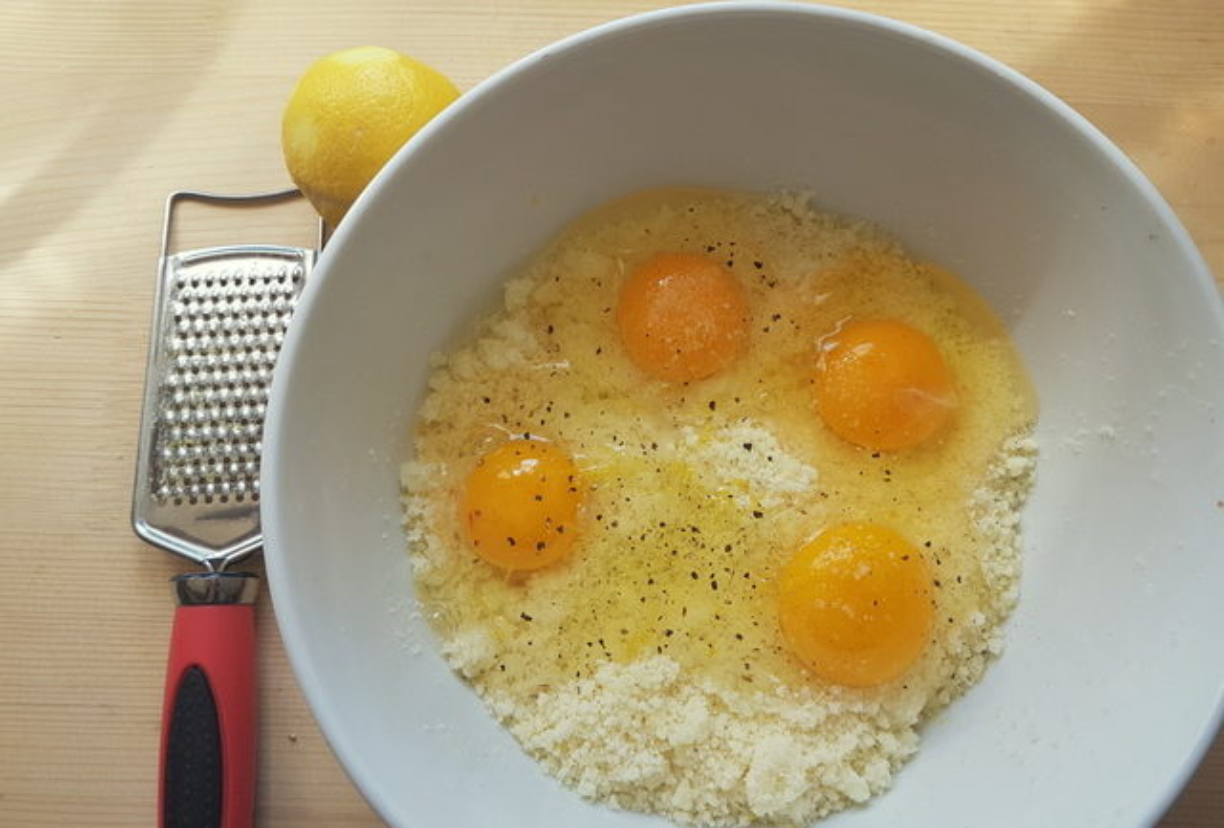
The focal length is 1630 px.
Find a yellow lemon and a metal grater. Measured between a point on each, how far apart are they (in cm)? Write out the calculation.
Yellow lemon: at (356, 121), depth ≈ 48.3 cm
Metal grater: at (213, 389), depth ≈ 50.6 cm
Offset across the image ≈ 9.2 cm
Depth offset = 50.6 - 48.3 = 2.3 cm
Straight-line distance = √(offset across the image² + depth offset²) = √(9.2² + 2.3²) = 9.5 cm
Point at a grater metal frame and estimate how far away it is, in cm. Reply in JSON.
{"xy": [201, 511], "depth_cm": 50.2}
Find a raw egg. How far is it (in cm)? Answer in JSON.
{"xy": [857, 605], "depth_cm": 49.2}
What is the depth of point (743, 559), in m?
0.503
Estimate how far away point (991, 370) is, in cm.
51.4
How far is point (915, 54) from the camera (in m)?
0.450
